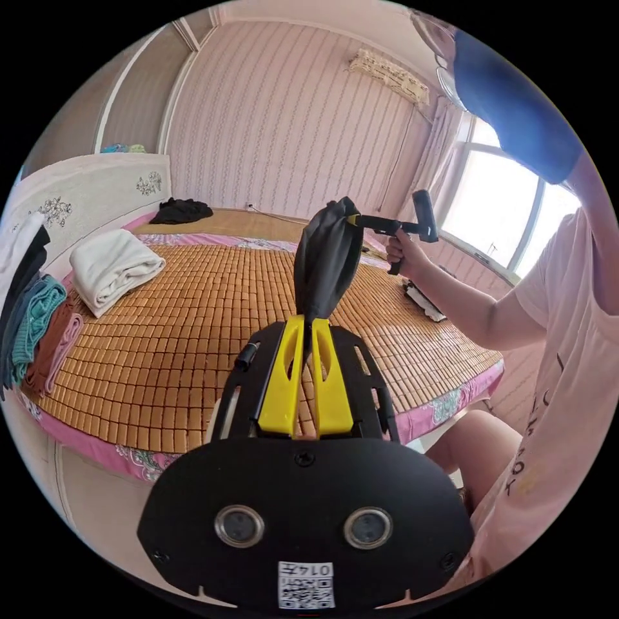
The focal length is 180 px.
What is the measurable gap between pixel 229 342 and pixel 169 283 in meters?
0.333

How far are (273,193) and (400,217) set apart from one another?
4.935ft

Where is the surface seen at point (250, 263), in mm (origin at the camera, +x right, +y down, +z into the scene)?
(-251, -221, 717)

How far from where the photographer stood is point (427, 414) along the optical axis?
14.45 inches

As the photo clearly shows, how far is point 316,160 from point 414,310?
173.1cm

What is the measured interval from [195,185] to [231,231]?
1.032 meters

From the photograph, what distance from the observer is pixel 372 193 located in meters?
1.781

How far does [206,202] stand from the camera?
1436 mm

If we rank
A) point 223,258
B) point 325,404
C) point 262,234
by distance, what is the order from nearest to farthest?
point 325,404 < point 223,258 < point 262,234

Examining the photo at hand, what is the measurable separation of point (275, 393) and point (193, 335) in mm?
388

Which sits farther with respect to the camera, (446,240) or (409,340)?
(446,240)

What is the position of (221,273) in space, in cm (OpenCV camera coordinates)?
(-32.3, -15.6, 60.2)

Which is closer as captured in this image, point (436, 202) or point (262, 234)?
point (262, 234)

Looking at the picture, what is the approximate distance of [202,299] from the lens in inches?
18.43

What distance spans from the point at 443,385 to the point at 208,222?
154.6 cm

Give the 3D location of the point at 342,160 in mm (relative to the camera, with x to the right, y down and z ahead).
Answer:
(328, -1630, 1467)

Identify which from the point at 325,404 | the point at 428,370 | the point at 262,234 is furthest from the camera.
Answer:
the point at 262,234

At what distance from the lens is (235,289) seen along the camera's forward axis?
0.545 metres

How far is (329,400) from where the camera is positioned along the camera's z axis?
70 millimetres

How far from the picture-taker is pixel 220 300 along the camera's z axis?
1.591 ft

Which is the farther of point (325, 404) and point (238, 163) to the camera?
point (238, 163)

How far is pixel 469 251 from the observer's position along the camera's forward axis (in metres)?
1.297

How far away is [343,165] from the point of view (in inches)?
59.56
